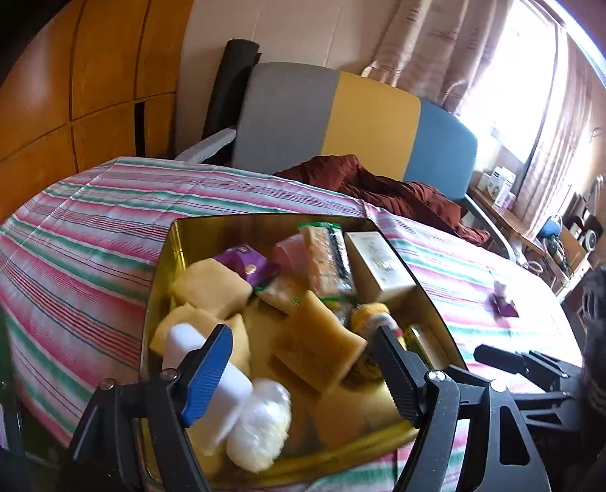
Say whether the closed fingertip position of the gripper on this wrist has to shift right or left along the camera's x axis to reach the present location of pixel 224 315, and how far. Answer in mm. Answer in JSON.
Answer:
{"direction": "left", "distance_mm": 68}

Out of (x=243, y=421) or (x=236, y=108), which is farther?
(x=236, y=108)

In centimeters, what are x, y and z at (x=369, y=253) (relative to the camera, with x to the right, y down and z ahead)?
(8.0, -1.4, 26.6)

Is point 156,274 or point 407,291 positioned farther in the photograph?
point 407,291

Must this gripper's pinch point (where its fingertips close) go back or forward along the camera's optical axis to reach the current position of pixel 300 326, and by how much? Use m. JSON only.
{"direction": "forward", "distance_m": 0.048}

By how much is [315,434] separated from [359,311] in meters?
0.118

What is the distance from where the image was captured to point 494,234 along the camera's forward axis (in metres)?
0.710

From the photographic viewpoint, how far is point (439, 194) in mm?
623

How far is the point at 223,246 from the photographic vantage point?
0.968ft

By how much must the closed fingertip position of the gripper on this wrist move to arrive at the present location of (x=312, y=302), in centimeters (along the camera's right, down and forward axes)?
(0.8, -0.5, 4.9)

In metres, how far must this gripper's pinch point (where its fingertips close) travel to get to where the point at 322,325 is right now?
0.046

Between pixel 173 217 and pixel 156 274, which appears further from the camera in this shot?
pixel 173 217

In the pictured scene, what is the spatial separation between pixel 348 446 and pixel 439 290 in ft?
0.918

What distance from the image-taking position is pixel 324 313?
0.174 m

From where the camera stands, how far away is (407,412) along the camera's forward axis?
67 mm

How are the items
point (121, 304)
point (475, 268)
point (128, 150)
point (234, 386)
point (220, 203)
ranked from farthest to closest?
point (128, 150), point (475, 268), point (220, 203), point (121, 304), point (234, 386)

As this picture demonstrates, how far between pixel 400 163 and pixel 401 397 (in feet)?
3.334

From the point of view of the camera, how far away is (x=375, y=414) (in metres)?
0.179

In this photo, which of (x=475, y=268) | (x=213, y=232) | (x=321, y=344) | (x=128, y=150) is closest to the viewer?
(x=321, y=344)

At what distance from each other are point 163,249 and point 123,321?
0.307 ft

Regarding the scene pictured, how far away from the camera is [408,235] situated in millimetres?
429

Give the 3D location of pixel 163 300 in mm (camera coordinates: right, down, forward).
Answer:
(-134, 35, 196)

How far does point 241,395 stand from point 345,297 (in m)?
0.155

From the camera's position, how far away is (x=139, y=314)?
205 millimetres

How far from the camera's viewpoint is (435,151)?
0.828m

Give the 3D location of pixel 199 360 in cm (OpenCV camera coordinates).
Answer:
(-4.2, 3.9, 8.2)

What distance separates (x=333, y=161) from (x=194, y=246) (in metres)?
0.454
